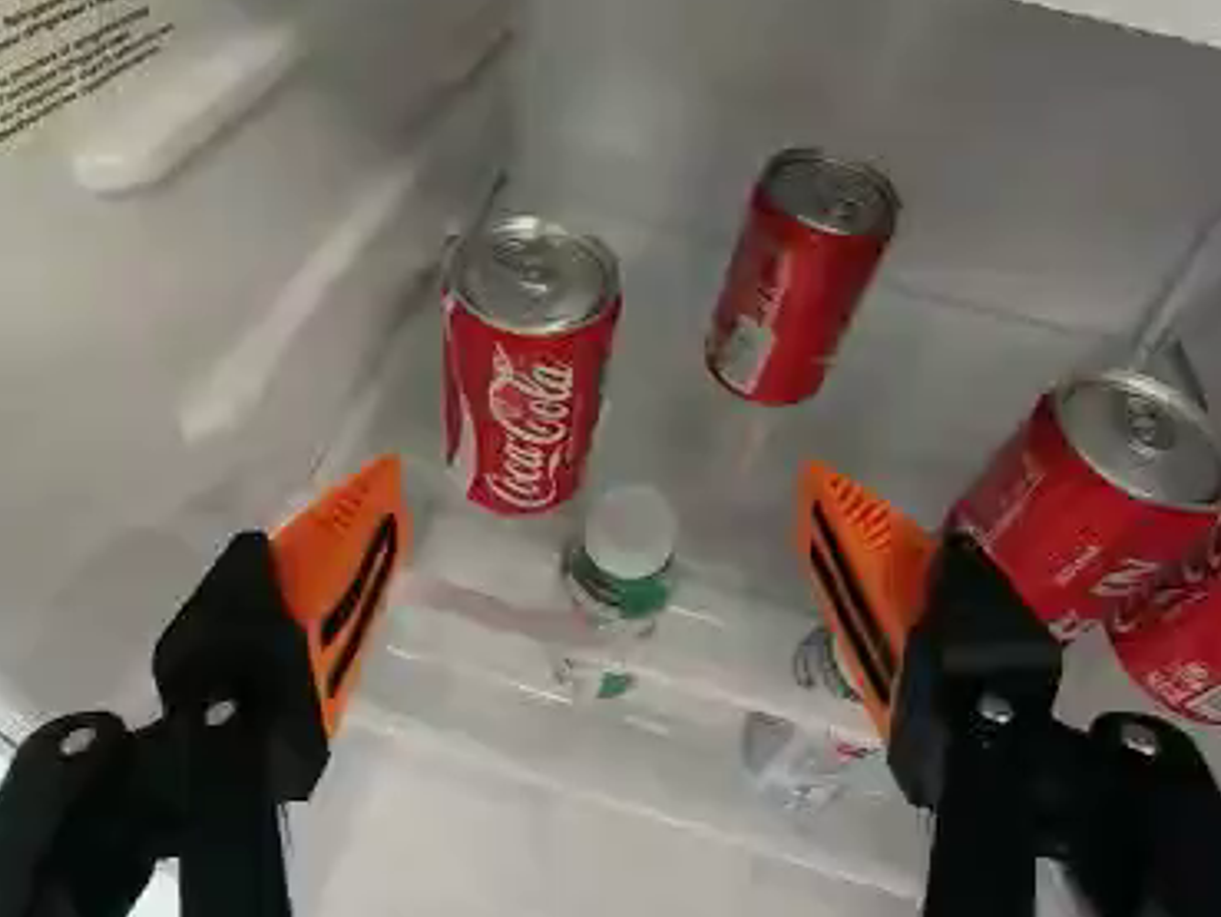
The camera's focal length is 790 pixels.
How long would the red can be if I held it up to a ruler in cm? Answer in JSON.
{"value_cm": 11.1}
how wide would u say the red can is
In cm, please. Answer in JSON.
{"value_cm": 5.3}
which is deeper the white cap or the red can
Answer in JSON.
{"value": "white cap"}
